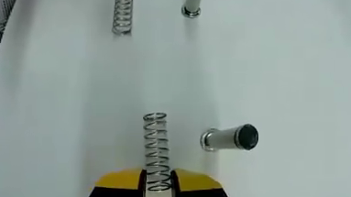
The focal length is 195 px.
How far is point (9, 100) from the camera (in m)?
0.141
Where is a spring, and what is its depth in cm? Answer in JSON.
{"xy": [157, 147], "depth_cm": 13.1}
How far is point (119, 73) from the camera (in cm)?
14.9
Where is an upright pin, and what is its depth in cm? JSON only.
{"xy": [227, 137], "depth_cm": 9.0}
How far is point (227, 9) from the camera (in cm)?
17.3
